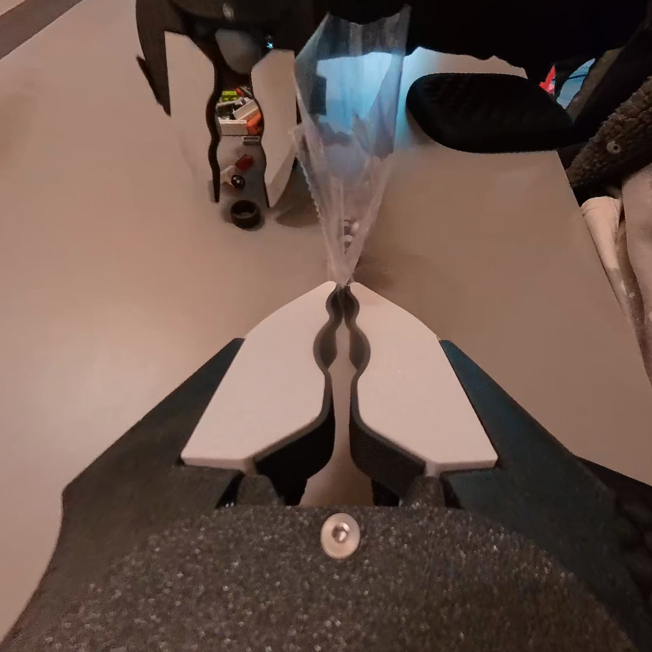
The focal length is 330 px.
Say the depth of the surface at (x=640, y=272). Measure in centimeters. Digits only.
23.1
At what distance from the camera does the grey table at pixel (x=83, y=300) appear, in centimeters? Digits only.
20.7
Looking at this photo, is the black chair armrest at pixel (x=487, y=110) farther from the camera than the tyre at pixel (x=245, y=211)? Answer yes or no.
yes
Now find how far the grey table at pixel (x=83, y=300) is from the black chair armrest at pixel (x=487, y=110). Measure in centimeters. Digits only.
40.2
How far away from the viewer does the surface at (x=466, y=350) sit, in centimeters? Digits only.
21.2
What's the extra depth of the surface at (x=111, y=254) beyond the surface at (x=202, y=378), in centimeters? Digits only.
14.0
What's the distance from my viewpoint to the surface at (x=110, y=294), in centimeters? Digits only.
21.0
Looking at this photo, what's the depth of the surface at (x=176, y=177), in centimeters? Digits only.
26.4
